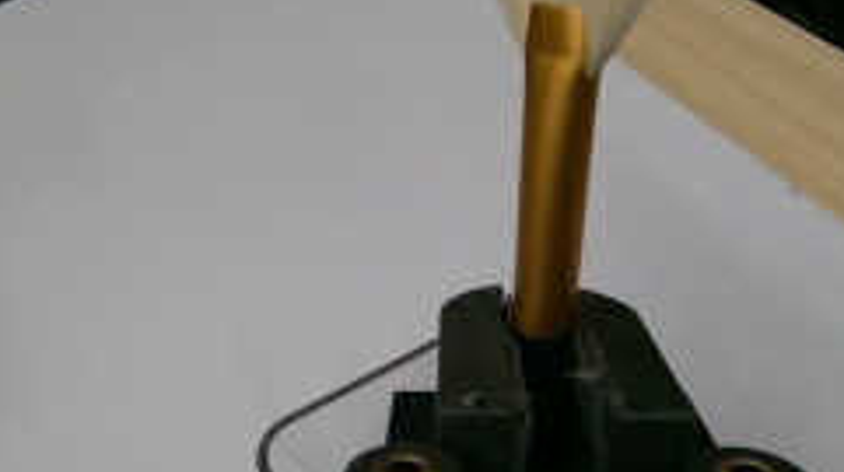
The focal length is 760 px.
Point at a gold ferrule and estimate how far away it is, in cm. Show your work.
Location: (562, 96)
Opposite edges: (547, 338), (565, 10)
Apparent size = √((565 − 547)² + (338 − 10)²) = 328 px
Actual size ≈ 3.8 cm
Distance = focal length × actual size / apparent size = 760 × 3.8 / 328 = 8.8 cm
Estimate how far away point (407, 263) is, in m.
0.292
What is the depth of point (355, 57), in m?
0.377
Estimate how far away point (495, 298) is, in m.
0.109
